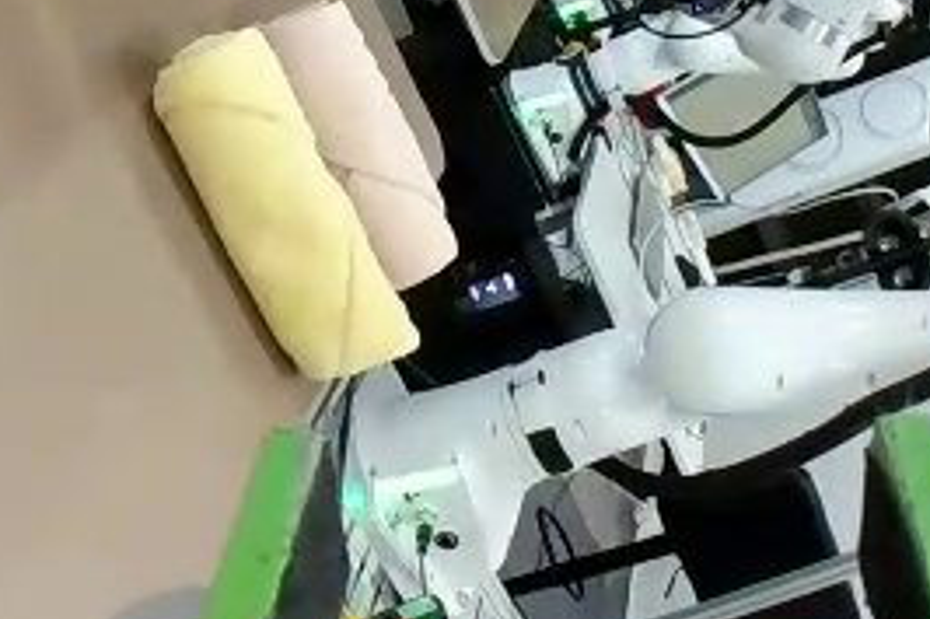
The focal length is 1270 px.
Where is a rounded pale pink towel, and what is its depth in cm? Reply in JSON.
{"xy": [368, 148], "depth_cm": 87.6}
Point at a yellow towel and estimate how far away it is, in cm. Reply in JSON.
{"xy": [235, 127], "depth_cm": 70.0}
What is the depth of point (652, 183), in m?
2.649
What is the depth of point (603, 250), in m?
2.277
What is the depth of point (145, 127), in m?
0.696
